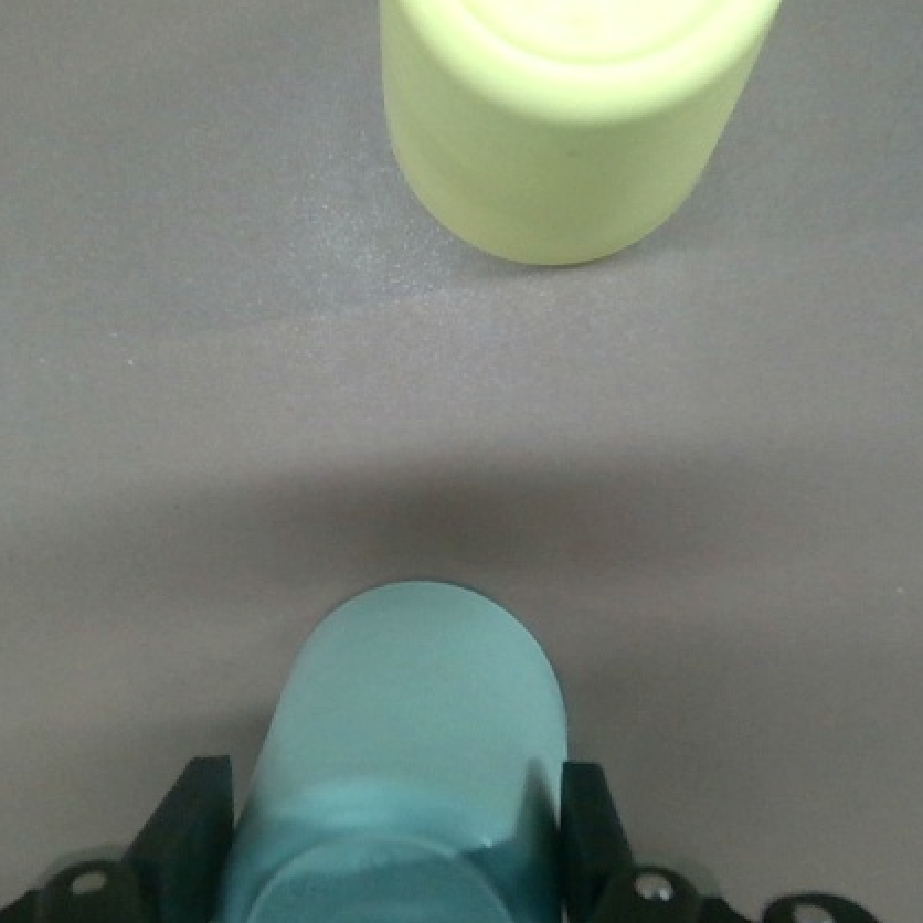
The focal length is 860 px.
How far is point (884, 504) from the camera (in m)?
0.200
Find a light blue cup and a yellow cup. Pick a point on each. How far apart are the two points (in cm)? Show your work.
Light blue cup: pixel (391, 893), depth ~ 12.3 cm
Yellow cup: pixel (564, 91), depth ~ 11.4 cm
Offset across the image ~ 11.4 cm
Depth offset = 12.3 - 11.4 = 0.9 cm
Distance = sqrt(offset across the image**2 + depth offset**2) = sqrt(11.4**2 + 0.9**2) = 11.4 cm
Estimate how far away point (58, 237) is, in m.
0.198
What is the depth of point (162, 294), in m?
0.199
